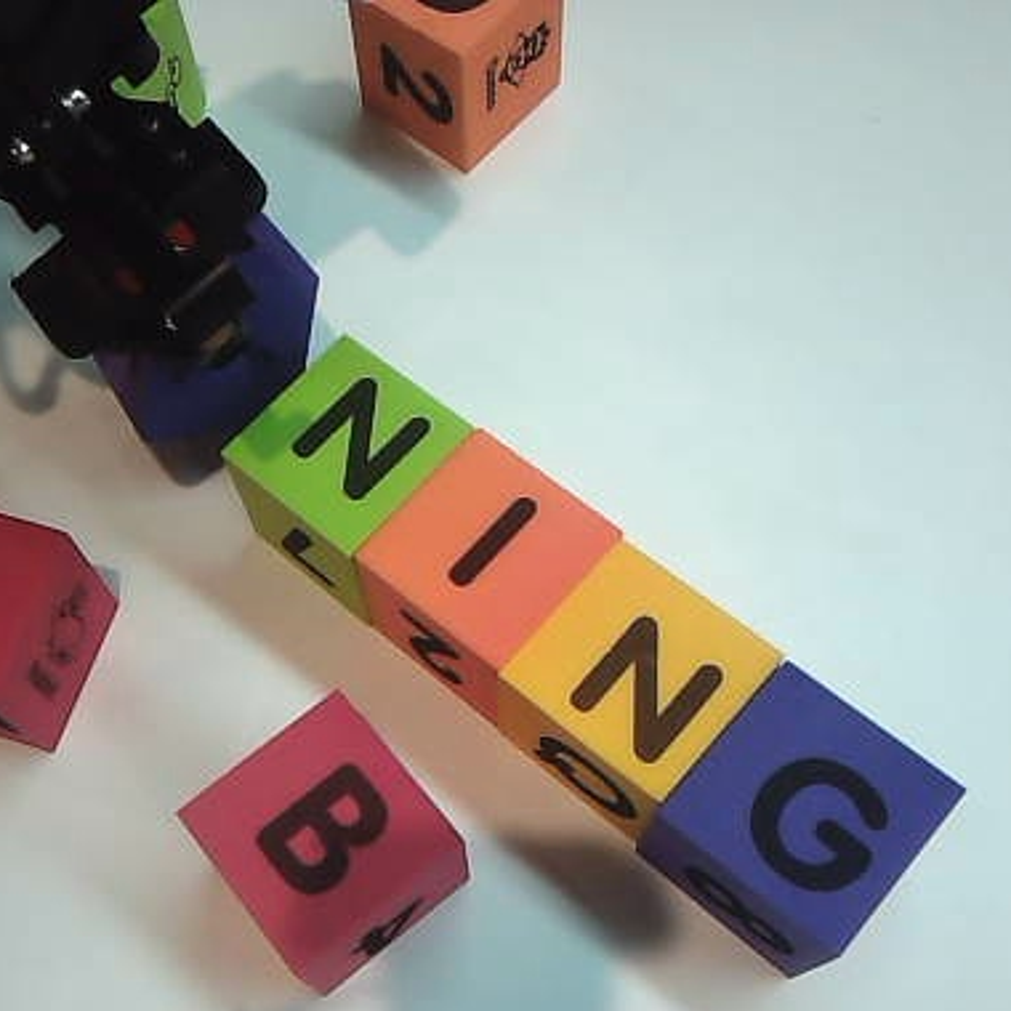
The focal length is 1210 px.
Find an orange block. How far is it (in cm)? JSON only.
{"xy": [450, 67], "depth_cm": 38.4}
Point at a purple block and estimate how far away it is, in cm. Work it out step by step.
Position in the image: (804, 812)
Edge pixels: (720, 919), (872, 724)
Apparent size = √((872 − 720)² + (919 − 724)²) = 247 px
True size ≈ 6.3 cm
Depth = focal length × true size ÷ apparent size = 1210 × 6.3 ÷ 247 = 30.9 cm
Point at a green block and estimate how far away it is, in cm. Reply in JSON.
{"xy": [331, 458], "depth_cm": 32.8}
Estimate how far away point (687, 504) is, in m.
0.370
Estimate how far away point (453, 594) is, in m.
0.311
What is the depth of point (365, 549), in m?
0.317
